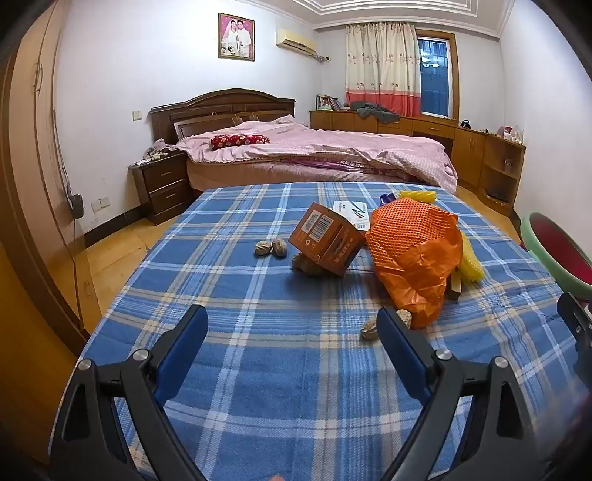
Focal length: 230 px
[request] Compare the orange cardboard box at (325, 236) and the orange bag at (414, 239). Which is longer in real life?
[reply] The orange bag
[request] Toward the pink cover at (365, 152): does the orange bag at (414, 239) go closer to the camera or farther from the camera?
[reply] Farther
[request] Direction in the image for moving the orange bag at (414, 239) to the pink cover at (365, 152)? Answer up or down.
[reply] Up
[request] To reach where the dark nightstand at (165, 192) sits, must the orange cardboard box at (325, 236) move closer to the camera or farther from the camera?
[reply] Farther
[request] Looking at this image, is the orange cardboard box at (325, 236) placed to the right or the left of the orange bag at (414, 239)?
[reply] Left
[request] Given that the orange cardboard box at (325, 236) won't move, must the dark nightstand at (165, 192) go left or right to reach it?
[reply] Right
